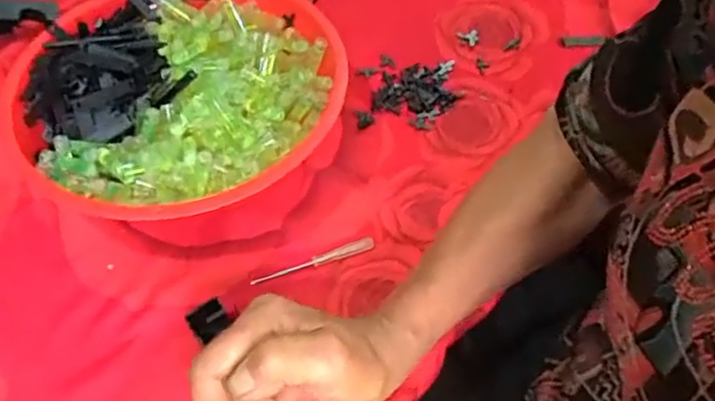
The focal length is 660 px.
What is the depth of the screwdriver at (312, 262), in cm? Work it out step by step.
Edges: (251, 285), (373, 240)
Real span across the line of sight ≈ 9.1 cm
Span in the image = √((373 - 251)² + (285 - 240)²) = 130 px
Depth = focal length × real span / span in the image = 660 × 9.1 / 130 = 46.2 cm
